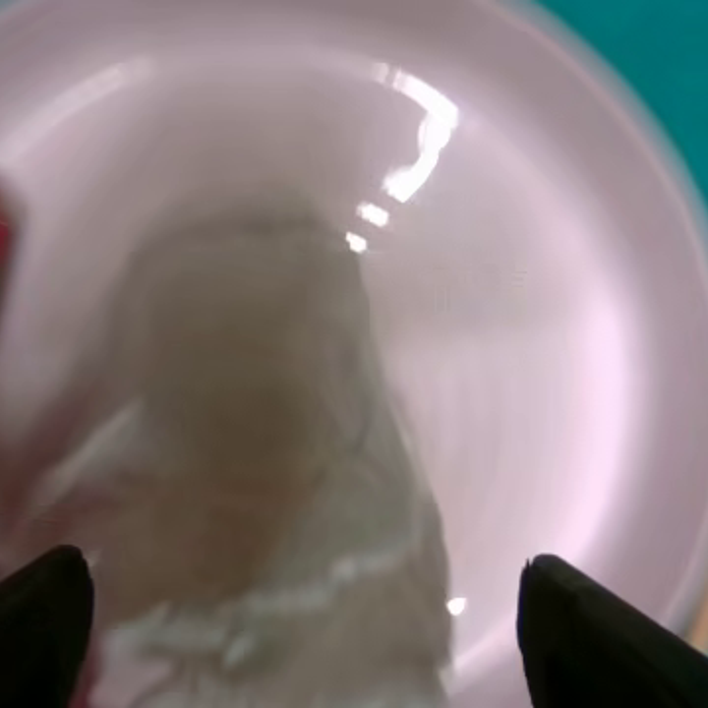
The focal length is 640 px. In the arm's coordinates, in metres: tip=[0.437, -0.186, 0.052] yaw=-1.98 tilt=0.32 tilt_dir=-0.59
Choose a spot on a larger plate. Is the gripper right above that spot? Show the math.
Larger plate: pixel (427, 111)
Going straight down, the gripper lands at: (291, 467)
Error right in the picture ≈ 0.028 m
Error up in the picture ≈ 0.079 m
Picture right, in the arm's axes = (cos(yaw), sin(yaw)) = (cos(-1.98), sin(-1.98)) = (-0.398, -0.917)
Picture up, in the arm's axes = (-sin(yaw), cos(yaw)) = (0.917, -0.398)
Move = error right · picture right + error up · picture up = 0.028 · (-0.398, -0.917) + 0.079 · (0.917, -0.398) = (0.061, -0.057) m
New position = tip + move = (0.437, -0.186) + (0.061, -0.057) = (0.498, -0.243) m
Distance to move = √(0.061² + (-0.057)²) = 0.083 m
Lined up (within 0.02 m)? 0.083 ≥ 0.02, so no
